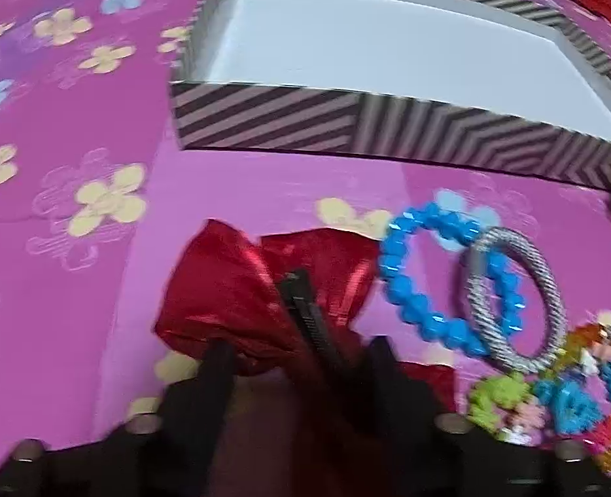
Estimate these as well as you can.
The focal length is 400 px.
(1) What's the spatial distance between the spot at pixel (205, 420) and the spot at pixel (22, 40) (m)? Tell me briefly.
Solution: 0.319 m
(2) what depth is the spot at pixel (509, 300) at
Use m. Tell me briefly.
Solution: Roughly 0.141 m from the viewpoint.
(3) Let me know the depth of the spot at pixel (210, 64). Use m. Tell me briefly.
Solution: Its depth is about 0.214 m.
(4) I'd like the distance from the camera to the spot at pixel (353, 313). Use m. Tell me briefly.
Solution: 0.134 m, roughly.
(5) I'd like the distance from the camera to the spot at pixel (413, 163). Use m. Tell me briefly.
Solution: It's 0.187 m away.
